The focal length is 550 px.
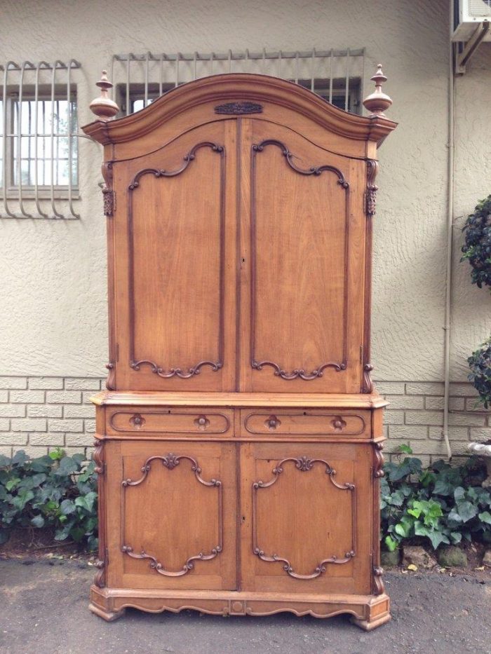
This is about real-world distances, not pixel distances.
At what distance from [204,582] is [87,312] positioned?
73.9 inches

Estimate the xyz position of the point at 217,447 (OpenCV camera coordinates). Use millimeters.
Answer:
(-136, 590, 2715)

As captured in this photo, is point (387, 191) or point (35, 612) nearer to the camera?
point (35, 612)

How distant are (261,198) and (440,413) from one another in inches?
77.3

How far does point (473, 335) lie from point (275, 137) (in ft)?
6.28

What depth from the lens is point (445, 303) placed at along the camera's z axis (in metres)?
3.60

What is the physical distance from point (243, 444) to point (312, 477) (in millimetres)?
375

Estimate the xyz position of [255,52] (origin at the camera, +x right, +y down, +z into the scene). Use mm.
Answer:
(66, -1776, 3592)

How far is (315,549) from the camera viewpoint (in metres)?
2.71

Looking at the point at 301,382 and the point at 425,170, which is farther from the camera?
the point at 425,170

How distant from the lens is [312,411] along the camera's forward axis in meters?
2.67

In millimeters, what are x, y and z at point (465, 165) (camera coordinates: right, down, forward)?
(1411, -1035, 3561)

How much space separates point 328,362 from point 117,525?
1.32 metres

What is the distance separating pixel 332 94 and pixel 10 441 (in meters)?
3.14

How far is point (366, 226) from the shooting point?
2670 mm

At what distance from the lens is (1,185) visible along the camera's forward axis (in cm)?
377

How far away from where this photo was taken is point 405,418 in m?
3.66

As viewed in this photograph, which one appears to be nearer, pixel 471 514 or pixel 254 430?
pixel 254 430

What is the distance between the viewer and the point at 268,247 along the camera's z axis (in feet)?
8.80

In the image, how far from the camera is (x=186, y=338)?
2713mm

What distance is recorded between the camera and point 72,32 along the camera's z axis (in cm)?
364
